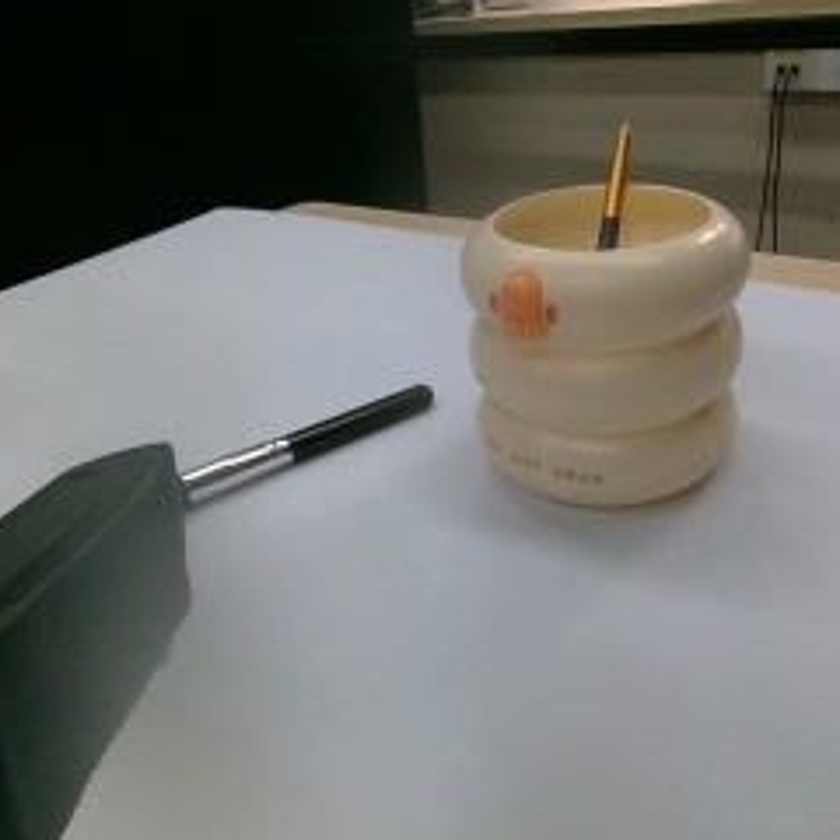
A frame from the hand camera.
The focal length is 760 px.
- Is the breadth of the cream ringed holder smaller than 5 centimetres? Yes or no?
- No
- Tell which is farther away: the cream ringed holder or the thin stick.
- The thin stick
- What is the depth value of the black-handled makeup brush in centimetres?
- ~33.3 centimetres
